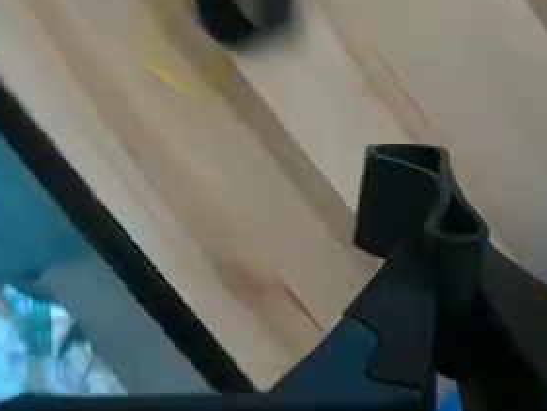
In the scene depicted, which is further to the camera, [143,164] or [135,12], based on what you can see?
[143,164]

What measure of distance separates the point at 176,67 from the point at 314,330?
0.360 feet

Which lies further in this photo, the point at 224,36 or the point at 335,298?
the point at 335,298

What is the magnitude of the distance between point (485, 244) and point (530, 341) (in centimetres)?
2.9

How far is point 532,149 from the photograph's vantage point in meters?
0.17

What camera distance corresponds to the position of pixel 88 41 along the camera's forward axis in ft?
0.79

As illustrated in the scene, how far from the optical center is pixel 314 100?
0.670 ft

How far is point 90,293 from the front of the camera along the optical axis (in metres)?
0.32

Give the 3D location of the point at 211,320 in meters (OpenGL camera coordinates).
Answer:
(-0.024, -0.046, -0.272)

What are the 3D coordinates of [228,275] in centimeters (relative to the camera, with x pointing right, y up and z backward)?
(-1.6, -2.7, -25.6)

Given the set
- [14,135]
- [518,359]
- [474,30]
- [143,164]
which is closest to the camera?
[518,359]

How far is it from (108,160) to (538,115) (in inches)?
6.58

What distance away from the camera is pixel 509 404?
0.218 feet

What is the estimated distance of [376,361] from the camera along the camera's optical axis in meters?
0.06

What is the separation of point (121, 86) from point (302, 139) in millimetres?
75

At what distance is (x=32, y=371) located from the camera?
140.4cm

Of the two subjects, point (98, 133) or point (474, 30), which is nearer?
point (474, 30)

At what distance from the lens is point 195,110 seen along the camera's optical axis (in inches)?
9.07

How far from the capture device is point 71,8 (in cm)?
23.9

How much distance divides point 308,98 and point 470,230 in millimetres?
115

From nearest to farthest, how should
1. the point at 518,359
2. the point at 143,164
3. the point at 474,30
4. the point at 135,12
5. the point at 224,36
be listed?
the point at 518,359 < the point at 474,30 < the point at 224,36 < the point at 135,12 < the point at 143,164

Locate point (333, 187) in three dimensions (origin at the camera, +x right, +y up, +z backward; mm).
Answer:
(21, 6, -215)
